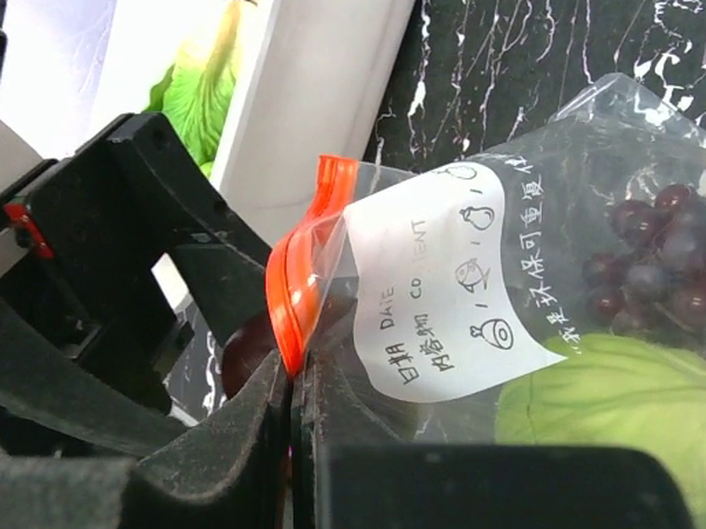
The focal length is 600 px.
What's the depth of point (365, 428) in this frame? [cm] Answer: 9.1 centimetres
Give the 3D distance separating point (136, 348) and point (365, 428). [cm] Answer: 14.3 centimetres
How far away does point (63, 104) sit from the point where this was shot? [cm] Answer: 69.8 centimetres
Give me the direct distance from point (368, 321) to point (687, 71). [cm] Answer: 27.7 centimetres
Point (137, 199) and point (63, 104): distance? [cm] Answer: 58.1 centimetres
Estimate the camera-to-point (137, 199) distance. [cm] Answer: 21.0 centimetres
